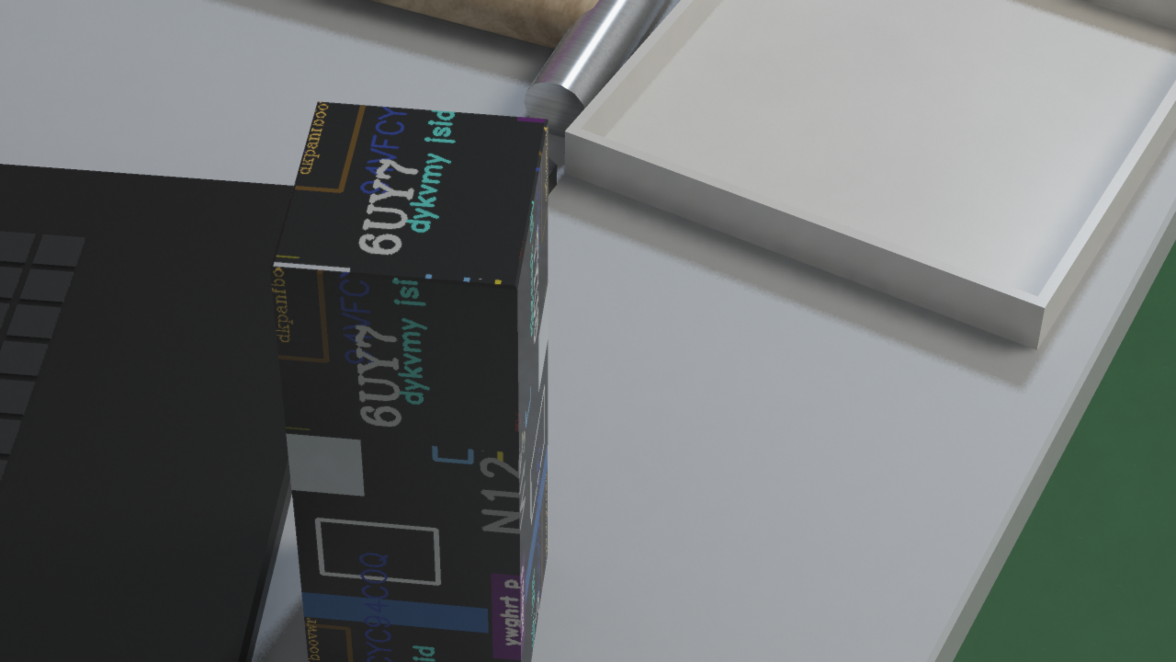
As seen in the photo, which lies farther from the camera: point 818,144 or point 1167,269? Point 1167,269
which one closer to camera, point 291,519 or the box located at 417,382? The box located at 417,382
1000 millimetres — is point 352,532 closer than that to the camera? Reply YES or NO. YES
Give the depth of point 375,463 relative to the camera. Approx. 763 millimetres
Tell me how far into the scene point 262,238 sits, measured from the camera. Approx. 988 millimetres
